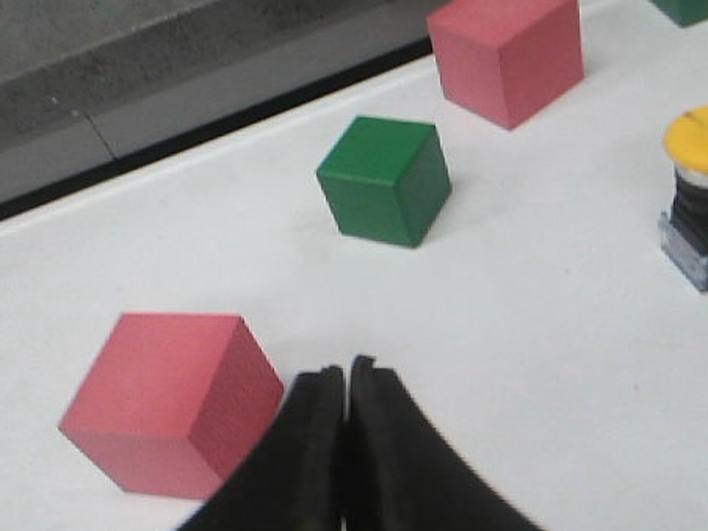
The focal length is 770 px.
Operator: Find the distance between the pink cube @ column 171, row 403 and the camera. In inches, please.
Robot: approx. 12.0 in
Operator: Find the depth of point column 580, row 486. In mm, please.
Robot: approx. 298 mm
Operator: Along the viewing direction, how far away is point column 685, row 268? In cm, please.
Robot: approx. 34.5 cm
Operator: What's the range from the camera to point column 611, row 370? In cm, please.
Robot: approx. 32.6 cm
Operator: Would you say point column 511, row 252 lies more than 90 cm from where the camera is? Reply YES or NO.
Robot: NO
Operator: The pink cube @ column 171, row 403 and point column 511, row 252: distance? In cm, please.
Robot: approx. 18.1 cm
